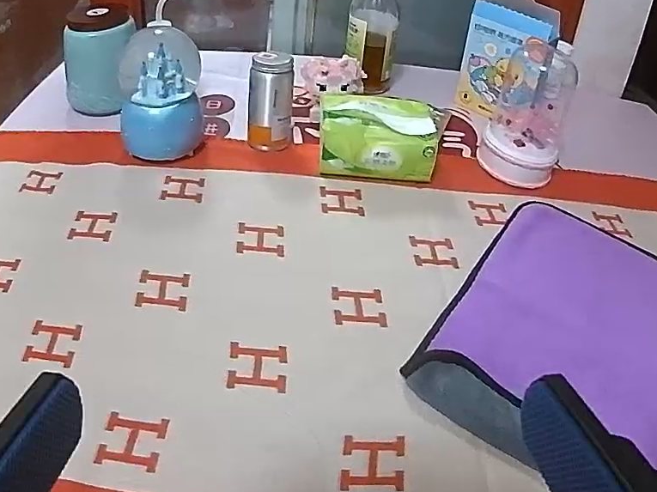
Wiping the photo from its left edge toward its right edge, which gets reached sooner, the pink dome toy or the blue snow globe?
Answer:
the blue snow globe
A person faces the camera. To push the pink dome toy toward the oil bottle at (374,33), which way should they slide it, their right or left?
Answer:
right
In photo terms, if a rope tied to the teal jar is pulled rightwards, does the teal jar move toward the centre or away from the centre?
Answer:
toward the centre
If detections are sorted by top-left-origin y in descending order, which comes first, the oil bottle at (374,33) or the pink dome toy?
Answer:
the pink dome toy
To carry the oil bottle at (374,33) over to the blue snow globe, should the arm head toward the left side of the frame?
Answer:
yes
